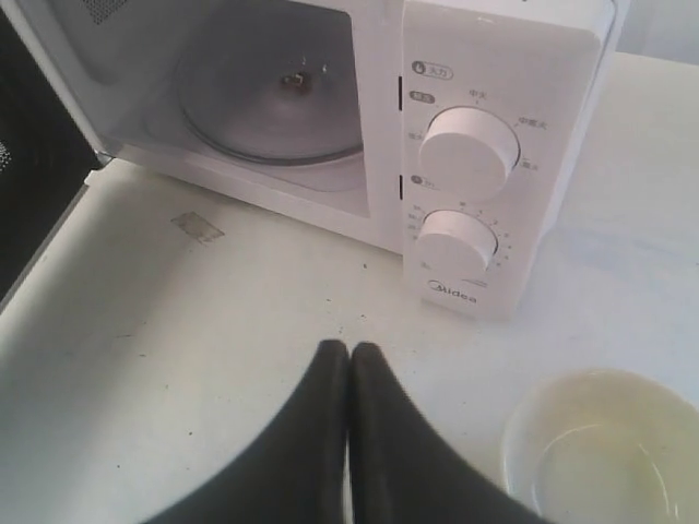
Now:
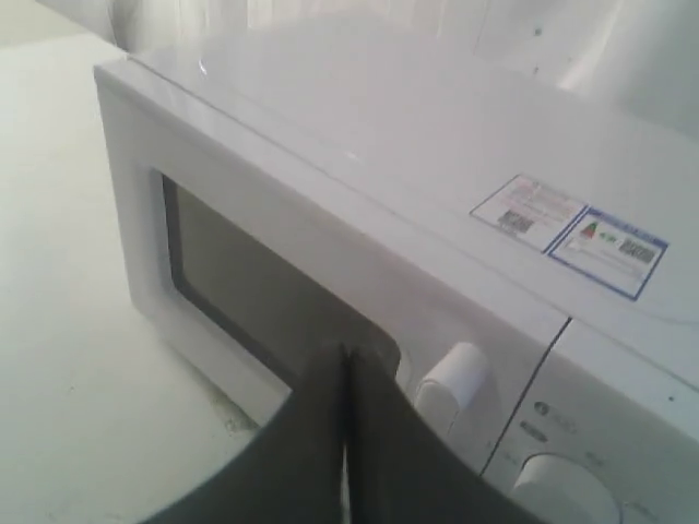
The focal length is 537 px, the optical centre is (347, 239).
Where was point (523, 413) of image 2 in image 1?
[408, 82]
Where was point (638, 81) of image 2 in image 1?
out of view
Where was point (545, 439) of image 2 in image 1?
[433, 98]
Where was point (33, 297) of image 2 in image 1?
out of view
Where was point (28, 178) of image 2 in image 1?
out of view
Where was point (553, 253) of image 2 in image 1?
out of view
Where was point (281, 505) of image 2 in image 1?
on the gripper
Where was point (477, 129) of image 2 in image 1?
out of view
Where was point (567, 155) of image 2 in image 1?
out of view
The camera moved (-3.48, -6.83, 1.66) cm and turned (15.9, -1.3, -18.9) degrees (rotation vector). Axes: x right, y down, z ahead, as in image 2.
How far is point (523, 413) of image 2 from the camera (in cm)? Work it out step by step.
In image 1: (408, 82)
Lens distortion: small
Corrected for the turn = (408, 82) rotated by (-15.9, 1.3, 18.9) degrees = (440, 261)
Disparity in y = 261 - 413 = -152 px
Pixels from centre = 261 - 239 = 22 px
Depth = (focal length · move down - pixels from centre · move ahead) / disparity = (537 · (-6.83) - 22 · 1.66) / (-152) = (-3667.71 - 36.52) / (-152) = -3704.23 / (-152) = 24.4 cm
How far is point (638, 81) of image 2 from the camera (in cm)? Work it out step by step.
In image 1: out of view, so can't triangulate
Estimated depth ≈ 56.1 cm
